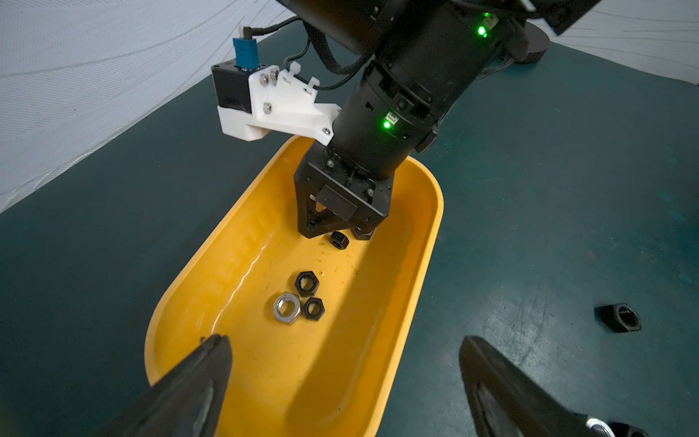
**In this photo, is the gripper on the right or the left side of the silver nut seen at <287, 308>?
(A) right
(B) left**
(A)

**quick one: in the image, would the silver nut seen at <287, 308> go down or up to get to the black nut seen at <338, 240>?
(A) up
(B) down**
(A)

